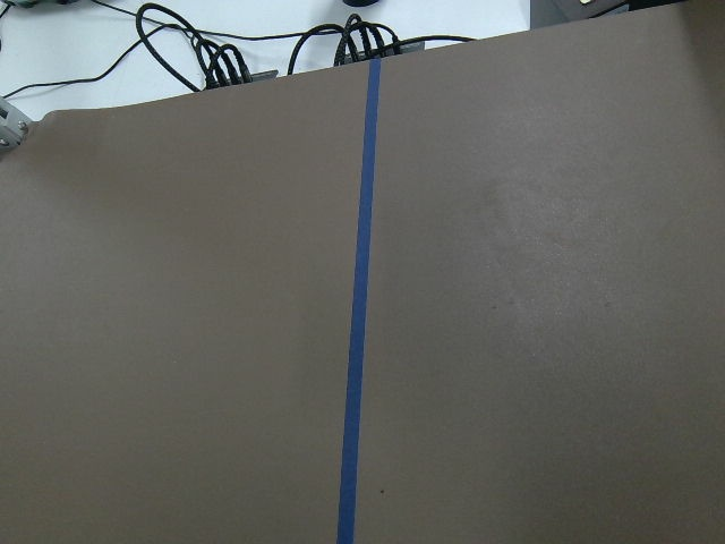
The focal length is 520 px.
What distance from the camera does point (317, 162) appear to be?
422 millimetres

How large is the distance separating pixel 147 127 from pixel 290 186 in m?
0.178

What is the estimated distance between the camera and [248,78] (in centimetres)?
58.6

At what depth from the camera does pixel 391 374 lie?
334mm

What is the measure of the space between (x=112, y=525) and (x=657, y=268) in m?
0.384

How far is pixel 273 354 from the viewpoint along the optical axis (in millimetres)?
363

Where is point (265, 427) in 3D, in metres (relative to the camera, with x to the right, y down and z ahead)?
(-0.064, 0.103, 0.343)

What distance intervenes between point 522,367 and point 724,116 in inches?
8.56

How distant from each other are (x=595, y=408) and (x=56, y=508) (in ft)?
1.180

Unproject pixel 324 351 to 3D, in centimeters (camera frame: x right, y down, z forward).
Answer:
(-2.6, 5.5, 35.3)

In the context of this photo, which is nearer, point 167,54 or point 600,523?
point 600,523

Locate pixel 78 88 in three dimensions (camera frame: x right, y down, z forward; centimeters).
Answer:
(-40.0, -25.5, 73.4)

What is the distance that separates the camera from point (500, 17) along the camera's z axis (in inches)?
22.58

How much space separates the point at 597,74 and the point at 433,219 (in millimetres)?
164

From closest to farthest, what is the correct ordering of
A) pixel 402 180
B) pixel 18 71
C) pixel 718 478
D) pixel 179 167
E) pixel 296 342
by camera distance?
pixel 718 478, pixel 296 342, pixel 402 180, pixel 179 167, pixel 18 71

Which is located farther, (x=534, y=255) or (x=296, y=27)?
(x=296, y=27)

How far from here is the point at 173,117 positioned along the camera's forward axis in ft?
1.612

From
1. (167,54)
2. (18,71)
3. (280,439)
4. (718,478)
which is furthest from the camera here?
(18,71)

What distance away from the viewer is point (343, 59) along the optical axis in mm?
505

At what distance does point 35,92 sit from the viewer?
2.490 feet

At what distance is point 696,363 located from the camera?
11.41 inches

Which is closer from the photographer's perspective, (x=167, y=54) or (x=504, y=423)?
(x=504, y=423)

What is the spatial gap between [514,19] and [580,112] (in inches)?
9.79
